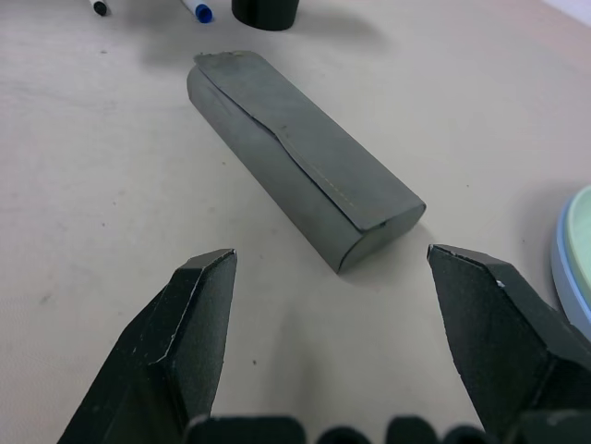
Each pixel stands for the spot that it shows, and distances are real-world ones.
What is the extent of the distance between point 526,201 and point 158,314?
23.3 centimetres

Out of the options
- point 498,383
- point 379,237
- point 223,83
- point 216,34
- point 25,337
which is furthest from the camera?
point 216,34

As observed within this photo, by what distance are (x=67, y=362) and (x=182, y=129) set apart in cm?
13.6

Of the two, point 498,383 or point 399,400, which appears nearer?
point 498,383

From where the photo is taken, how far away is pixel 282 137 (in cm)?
17.4

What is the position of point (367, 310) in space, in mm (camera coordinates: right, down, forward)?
(33, 38, 156)

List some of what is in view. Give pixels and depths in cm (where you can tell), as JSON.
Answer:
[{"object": "light blue plate", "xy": [565, 277], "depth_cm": 16.3}, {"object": "blue-capped marker", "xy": [196, 10]}]

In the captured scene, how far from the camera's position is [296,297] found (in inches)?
6.05

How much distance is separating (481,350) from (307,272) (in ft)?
0.304

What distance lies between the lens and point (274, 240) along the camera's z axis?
17.2cm

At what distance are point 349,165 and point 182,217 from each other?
0.082 metres

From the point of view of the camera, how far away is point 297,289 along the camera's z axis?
15.7 centimetres

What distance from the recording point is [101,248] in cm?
15.1

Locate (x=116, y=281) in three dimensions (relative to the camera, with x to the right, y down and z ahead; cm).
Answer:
(-6.9, 2.4, 14.3)

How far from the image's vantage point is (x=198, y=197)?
180 mm

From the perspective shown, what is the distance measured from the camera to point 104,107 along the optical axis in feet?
0.693

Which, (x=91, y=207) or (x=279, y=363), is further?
(x=91, y=207)

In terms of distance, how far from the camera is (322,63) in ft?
0.959
